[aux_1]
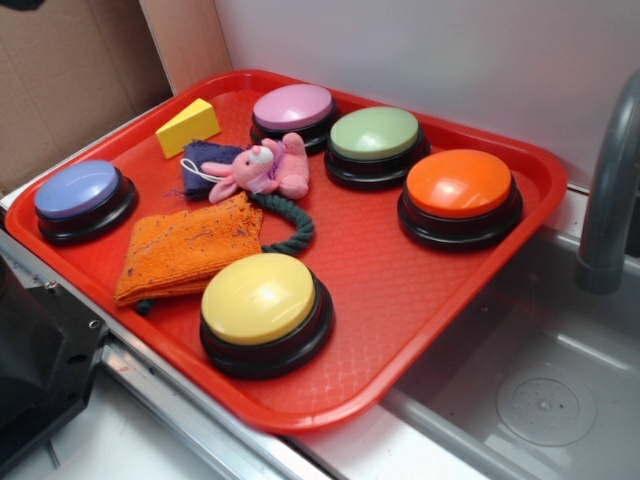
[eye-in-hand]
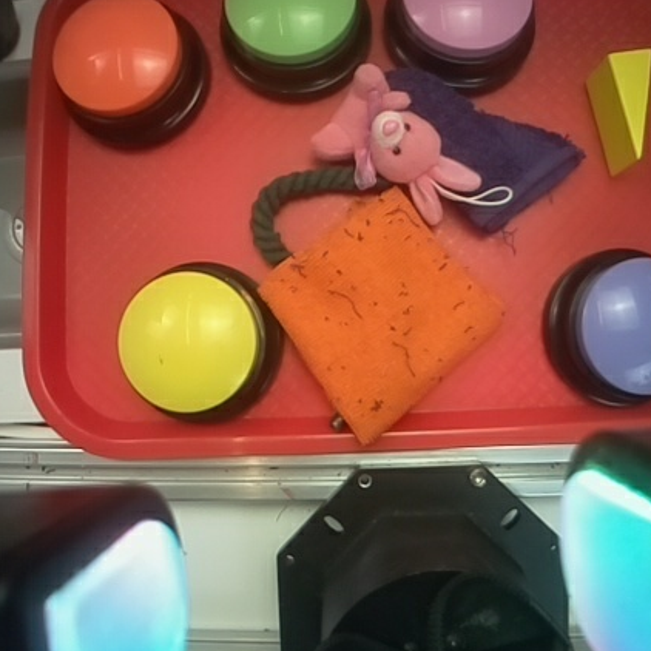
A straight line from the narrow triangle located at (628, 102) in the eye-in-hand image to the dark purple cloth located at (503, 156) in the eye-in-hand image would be 7.3 centimetres long.
